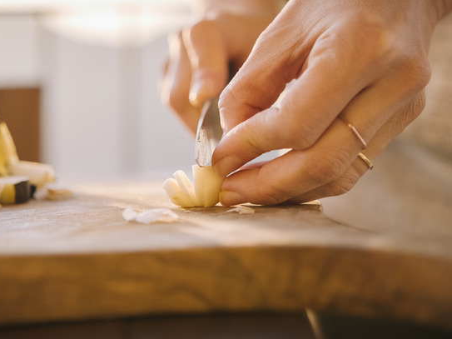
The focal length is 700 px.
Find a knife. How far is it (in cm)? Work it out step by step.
Location: (209, 129)
Endpoints: (200, 166), (229, 65)
Span in the image = sqrt((229 - 200)^2 + (166 - 65)^2) = 105 px
Physical span ≈ 5.0 cm
Distance from the camera = focal length * physical span / span in the image = 700 * 5.0 / 105 = 33.3 cm
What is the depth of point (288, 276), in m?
0.215
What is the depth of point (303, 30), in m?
0.264
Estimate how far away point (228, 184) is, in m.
0.292
